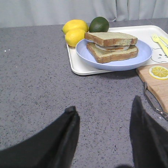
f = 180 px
The metal handle at [160, 111] and the bare bread slice at [110, 37] differ in depth, and the closer of them is the metal handle.
The longest measurement of the sandwich at [111, 45] is around 154 mm.
